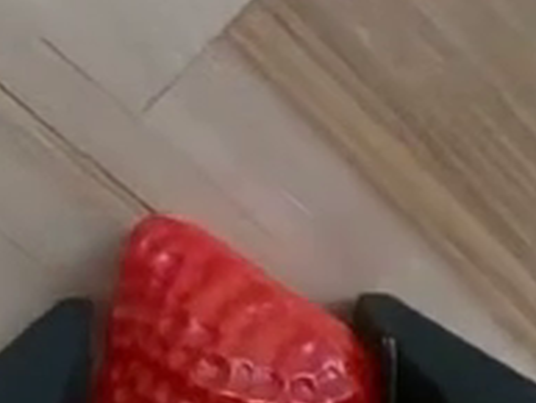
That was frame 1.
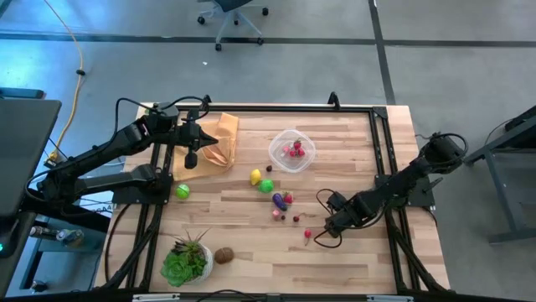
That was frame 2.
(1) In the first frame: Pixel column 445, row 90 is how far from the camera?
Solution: I'd estimate 4.2 inches.
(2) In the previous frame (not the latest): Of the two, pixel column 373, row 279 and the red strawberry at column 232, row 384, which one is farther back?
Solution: Pixel column 373, row 279, I'd say.
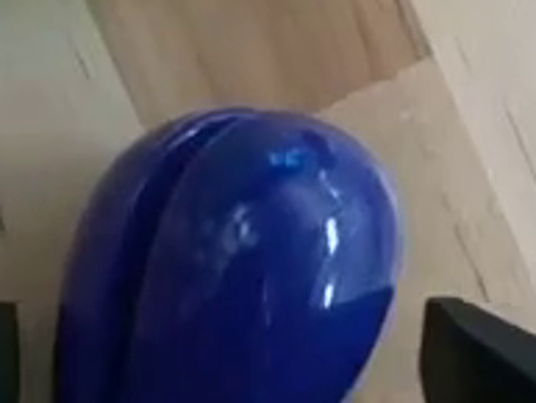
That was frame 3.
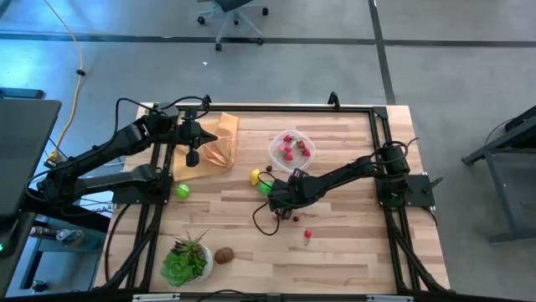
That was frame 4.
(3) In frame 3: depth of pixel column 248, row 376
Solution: It's about 3.4 inches away.
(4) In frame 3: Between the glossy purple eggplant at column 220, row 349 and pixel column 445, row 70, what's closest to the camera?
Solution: It's the glossy purple eggplant at column 220, row 349.
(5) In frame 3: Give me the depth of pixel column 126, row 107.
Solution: Looks like 4.6 inches.
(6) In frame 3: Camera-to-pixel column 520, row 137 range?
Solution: Roughly 5.4 inches from the viewpoint.
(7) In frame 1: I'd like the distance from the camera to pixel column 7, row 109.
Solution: Around 4.0 inches.
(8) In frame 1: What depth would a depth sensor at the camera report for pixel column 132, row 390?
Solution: 3.5 inches.
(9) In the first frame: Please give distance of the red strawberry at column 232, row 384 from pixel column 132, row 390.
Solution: They're about 0.4 inches apart.
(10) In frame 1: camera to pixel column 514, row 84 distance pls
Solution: I'd say 4.2 inches.
